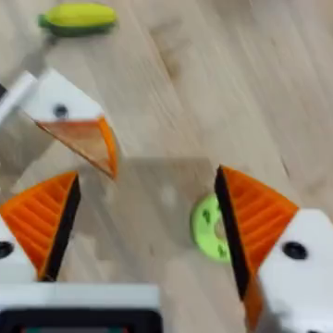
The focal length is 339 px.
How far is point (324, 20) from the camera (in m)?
0.459
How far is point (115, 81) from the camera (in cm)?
43.6
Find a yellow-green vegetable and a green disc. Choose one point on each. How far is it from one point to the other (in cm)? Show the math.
Yellow-green vegetable: pixel (80, 18), depth ≈ 39.9 cm
Green disc: pixel (208, 227), depth ≈ 43.0 cm
Gap in the image plane ≈ 29.9 cm
Depth gap = 43.0 − 39.9 = 3.1 cm
Straight-line distance = √(gap in the image plane² + depth gap²) = √(29.9² + 3.1²) = 30.1 cm
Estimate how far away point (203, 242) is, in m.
0.430
